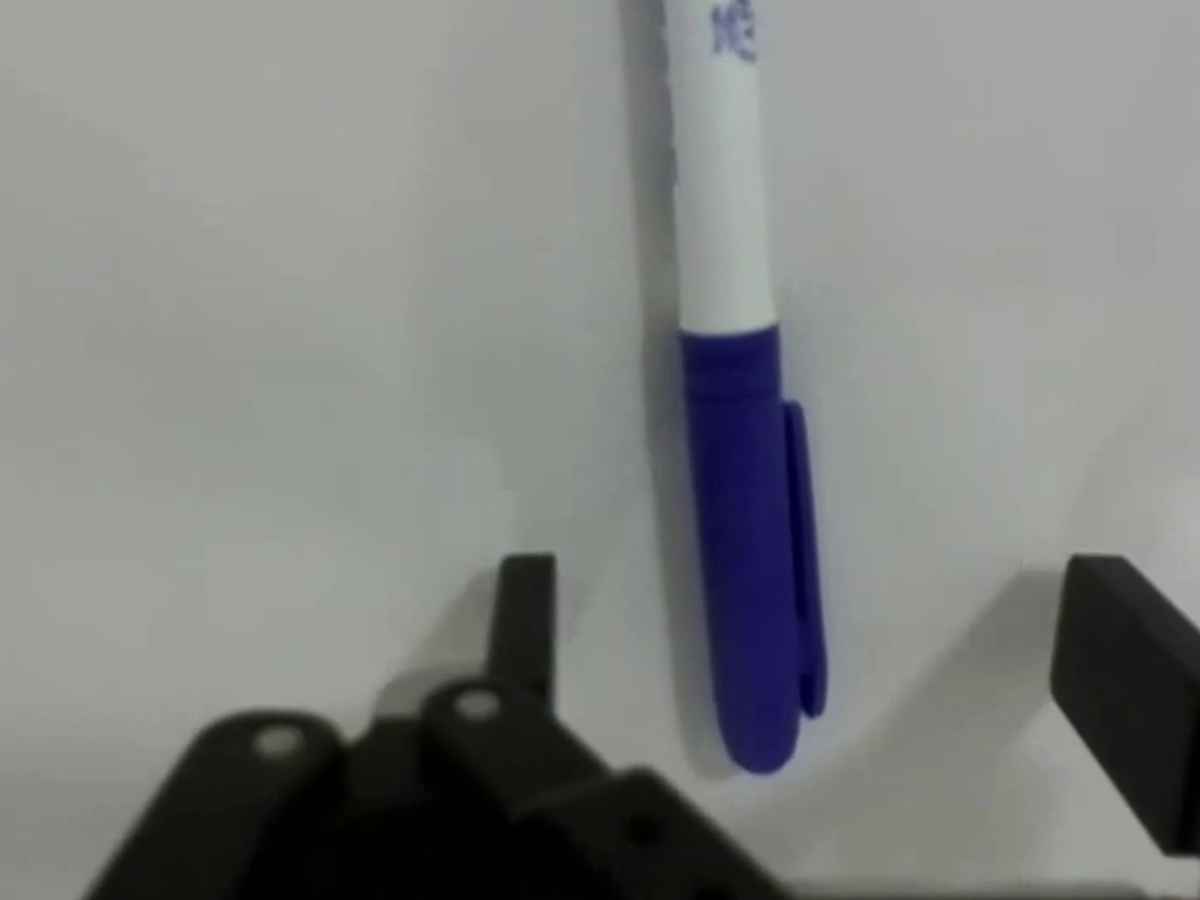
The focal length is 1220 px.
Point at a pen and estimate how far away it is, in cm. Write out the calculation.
Position in the image: (728, 279)
Opposite edges: (680, 331), (779, 320)
Apparent span = sqrt((779 - 680)^2 + (331 - 320)^2) = 100 px
True span ≈ 1.2 cm
Depth = focal length * true span / apparent span = 1220 * 1.2 / 100 = 14.6 cm
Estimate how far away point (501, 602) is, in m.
0.144
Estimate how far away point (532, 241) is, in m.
0.153
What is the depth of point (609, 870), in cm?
8.9
